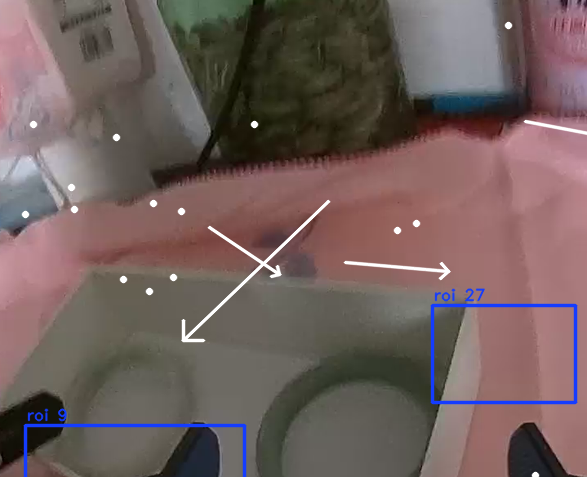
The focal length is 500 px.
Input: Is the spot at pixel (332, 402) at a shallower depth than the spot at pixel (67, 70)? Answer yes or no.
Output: Yes
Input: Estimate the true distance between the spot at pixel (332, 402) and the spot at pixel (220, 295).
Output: 2.5 inches
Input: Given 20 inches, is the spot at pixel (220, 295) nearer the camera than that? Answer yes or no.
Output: Yes
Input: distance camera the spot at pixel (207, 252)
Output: About 10.8 inches.
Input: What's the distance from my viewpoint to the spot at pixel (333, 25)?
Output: 8.6 inches or so.
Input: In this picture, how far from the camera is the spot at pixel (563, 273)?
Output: I'd say 7.7 inches.
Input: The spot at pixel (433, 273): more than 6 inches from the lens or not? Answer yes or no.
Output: Yes
